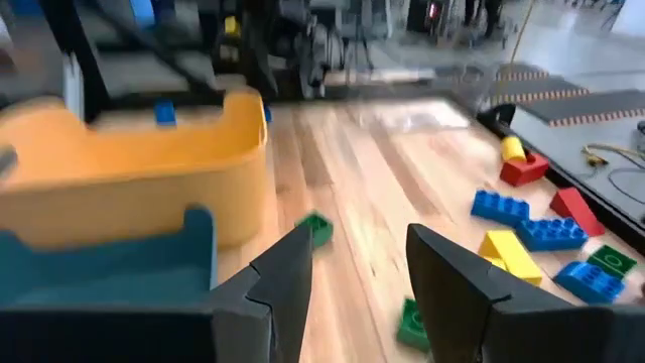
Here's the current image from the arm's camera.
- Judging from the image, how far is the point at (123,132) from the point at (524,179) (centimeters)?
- 55.3 cm
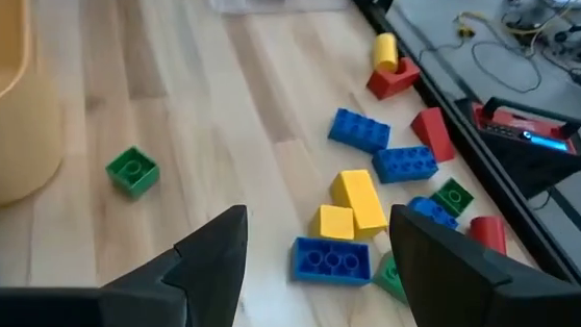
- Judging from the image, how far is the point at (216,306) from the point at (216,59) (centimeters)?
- 38.1 cm
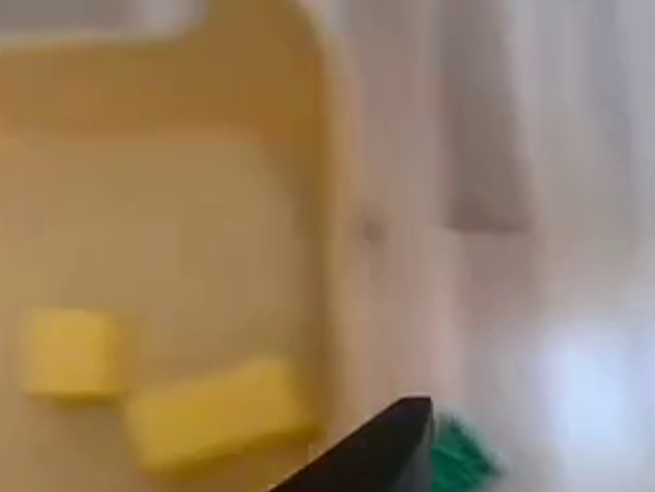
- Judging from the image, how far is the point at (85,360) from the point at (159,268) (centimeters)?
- 4.9 cm
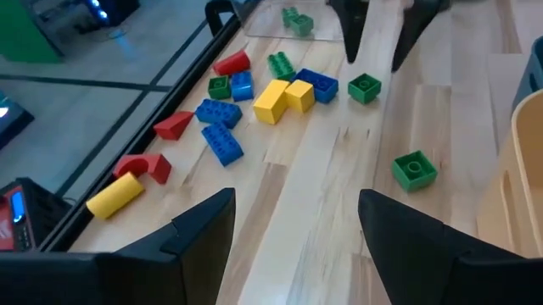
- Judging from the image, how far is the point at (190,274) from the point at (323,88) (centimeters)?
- 35.8 cm
